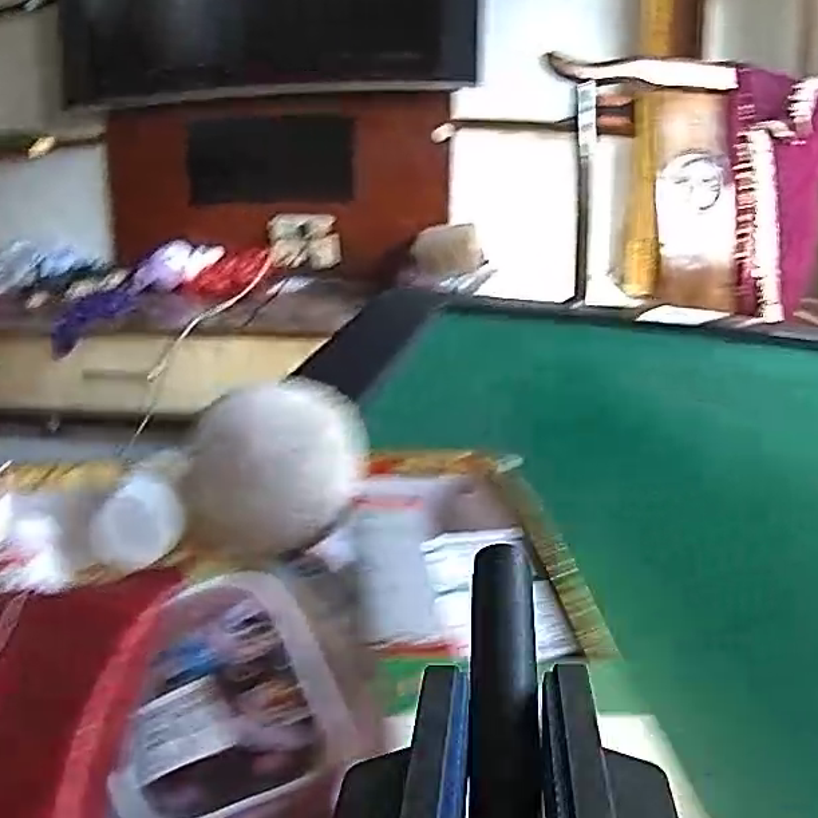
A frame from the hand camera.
> How wide does the woolly white ball measure (inches)? No need to be exact.
3 inches
> The woolly white ball — depth?
1) 11 inches
2) 15 inches
1
